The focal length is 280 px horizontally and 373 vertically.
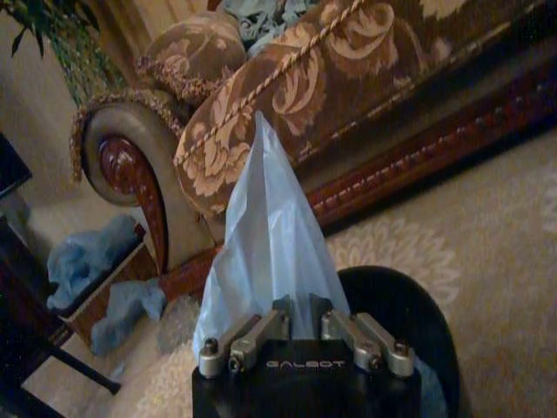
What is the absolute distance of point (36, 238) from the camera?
2028 mm

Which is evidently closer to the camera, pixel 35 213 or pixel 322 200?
pixel 322 200

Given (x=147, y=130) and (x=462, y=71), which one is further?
(x=147, y=130)

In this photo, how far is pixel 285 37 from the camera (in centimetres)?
64.7

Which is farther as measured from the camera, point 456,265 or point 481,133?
point 481,133

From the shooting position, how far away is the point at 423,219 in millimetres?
747

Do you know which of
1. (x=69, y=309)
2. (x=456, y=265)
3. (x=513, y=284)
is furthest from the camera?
(x=69, y=309)

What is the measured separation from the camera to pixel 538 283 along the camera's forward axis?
0.488 m

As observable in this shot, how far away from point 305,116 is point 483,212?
0.450 m

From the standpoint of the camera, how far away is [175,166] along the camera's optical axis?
0.779 meters

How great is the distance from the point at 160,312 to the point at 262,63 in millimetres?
915

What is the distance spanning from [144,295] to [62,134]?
1442 millimetres

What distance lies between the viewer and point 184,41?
833 millimetres

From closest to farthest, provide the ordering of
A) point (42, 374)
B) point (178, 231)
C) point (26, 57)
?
1. point (178, 231)
2. point (42, 374)
3. point (26, 57)

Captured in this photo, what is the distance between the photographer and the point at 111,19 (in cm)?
217.2

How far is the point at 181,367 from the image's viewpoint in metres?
0.872

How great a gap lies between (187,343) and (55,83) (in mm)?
1848

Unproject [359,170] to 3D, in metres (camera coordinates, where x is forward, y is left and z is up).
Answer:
(0.765, -0.213, 0.090)

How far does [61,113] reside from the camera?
1.978 meters

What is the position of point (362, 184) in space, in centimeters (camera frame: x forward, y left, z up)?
(76.9, -22.2, 6.2)

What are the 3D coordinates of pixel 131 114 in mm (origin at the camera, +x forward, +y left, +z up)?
(809, 430, 216)

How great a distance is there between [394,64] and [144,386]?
99.3 cm

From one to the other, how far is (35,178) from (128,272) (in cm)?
129.3
